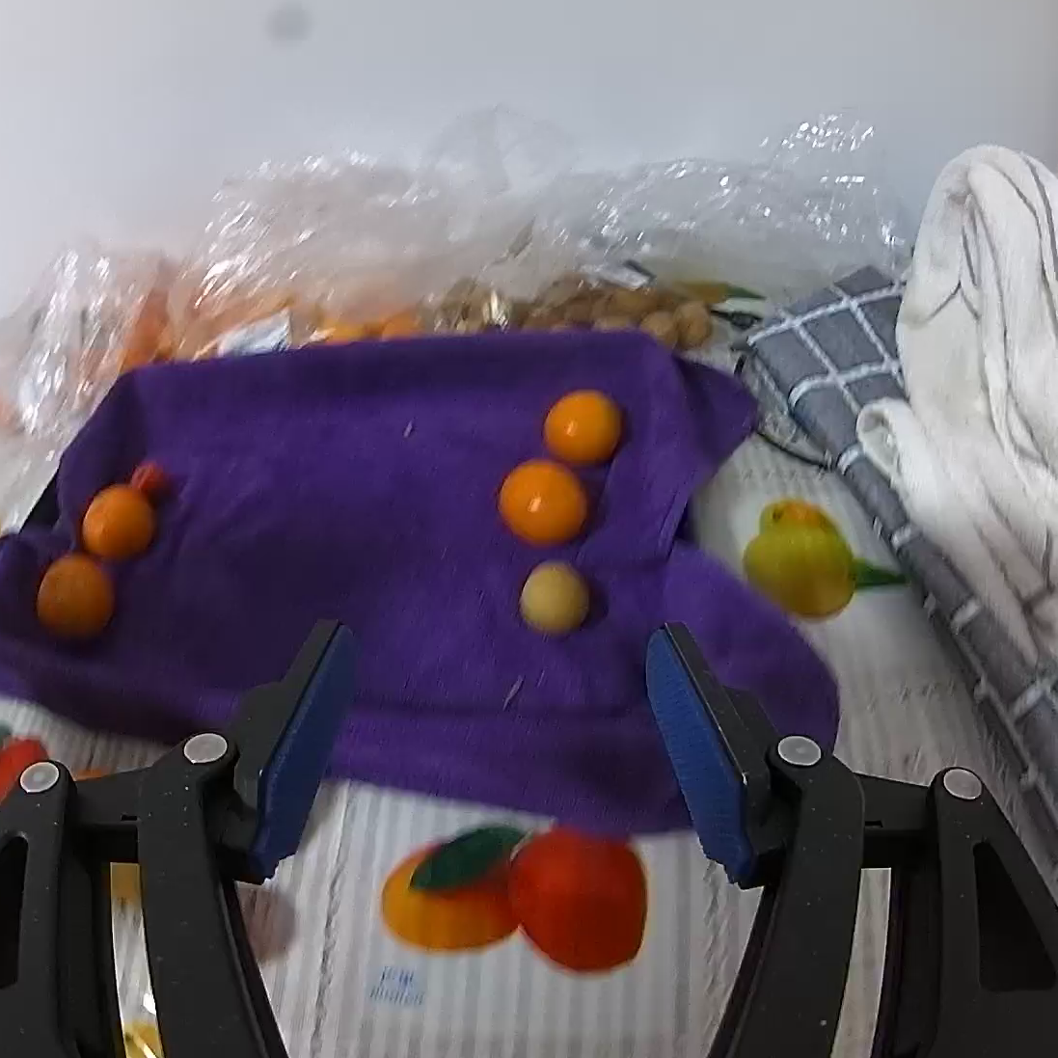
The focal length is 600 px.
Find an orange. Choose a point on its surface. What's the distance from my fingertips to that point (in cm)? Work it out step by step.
Where the fingertips would meet: pixel (503, 645), depth: about 12.9 cm
Orange: pixel (543, 501), depth: about 23.1 cm
Forward = object depth - fingertip depth = 23.1 - 12.9 = 10.2 cm
Right of the fingertips: about 1.6 cm
Down from the fingertips: about -2.9 cm
Straight-line distance = sqrt(forward^2 + right^2 + down^2) = sqrt(10.2^2 + 1.6^2 + (-2.9)^2) = 10.7 cm
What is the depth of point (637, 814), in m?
0.16
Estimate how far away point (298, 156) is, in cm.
32.9
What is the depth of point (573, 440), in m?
0.26
